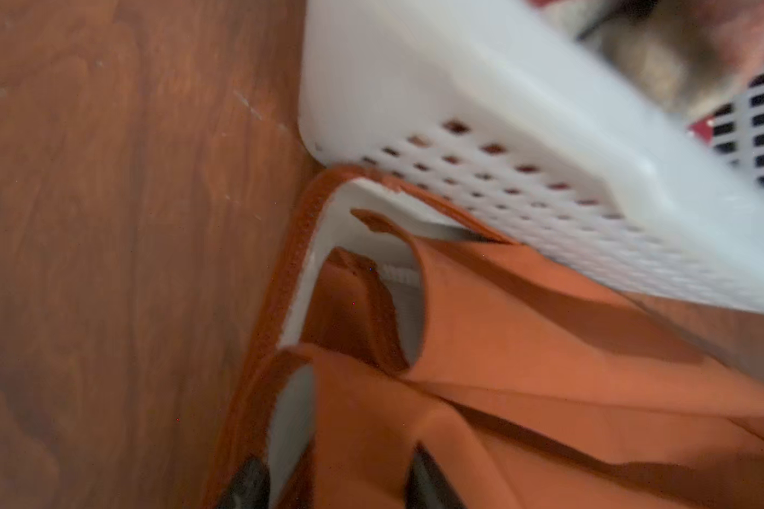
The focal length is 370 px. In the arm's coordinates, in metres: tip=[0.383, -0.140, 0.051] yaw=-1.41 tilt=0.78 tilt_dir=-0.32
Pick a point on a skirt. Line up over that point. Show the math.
Skirt: pixel (561, 374)
Spot straight below the gripper: (296, 431)
Gap right in the image ≈ 0.079 m
Gap up in the image ≈ 0.019 m
Image right, in the arm's axes = (cos(yaw), sin(yaw)) = (cos(-1.41), sin(-1.41)) = (0.160, -0.987)
Image up, in the arm's axes = (-sin(yaw), cos(yaw)) = (0.987, 0.160)
Move = gap right × image right + gap up × image up = 0.079 × (0.160, -0.987) + 0.019 × (0.987, 0.160) = (0.031, -0.075) m
New position = tip + move = (0.383, -0.140) + (0.031, -0.075) = (0.414, -0.215) m
Length of the move = √(0.031² + (-0.075)²) = 0.081 m
Lined up to begin with (within 0.02 m)? 0.081 ≥ 0.02, so no
